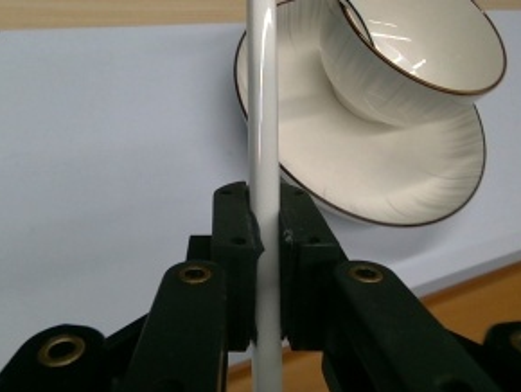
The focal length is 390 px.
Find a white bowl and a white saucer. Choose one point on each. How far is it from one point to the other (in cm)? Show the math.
White bowl: pixel (415, 58), depth ≈ 26.8 cm
White saucer: pixel (394, 175), depth ≈ 26.4 cm
Offset across the image ≈ 8.4 cm
Depth offset = 26.8 - 26.4 = 0.4 cm
Straight-line distance = sqrt(offset across the image^2 + depth offset^2) = sqrt(8.4^2 + 0.4^2) = 8.4 cm
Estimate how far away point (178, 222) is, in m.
0.210
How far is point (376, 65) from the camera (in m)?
0.209
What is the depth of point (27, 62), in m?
0.226
